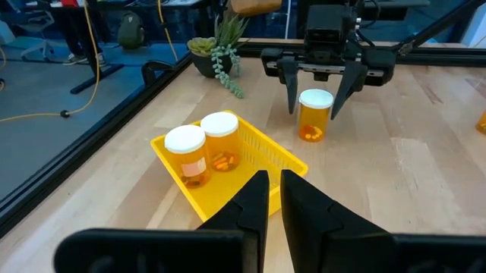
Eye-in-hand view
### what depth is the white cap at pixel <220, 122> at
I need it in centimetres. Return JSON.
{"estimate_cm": 29.5}

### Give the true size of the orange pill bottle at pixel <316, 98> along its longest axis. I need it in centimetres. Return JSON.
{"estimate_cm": 7.7}

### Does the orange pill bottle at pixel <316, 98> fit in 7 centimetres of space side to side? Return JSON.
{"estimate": true}

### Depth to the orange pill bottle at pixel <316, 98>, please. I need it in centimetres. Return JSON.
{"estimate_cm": 33.9}

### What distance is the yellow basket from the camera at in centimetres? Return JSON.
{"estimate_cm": 29.6}

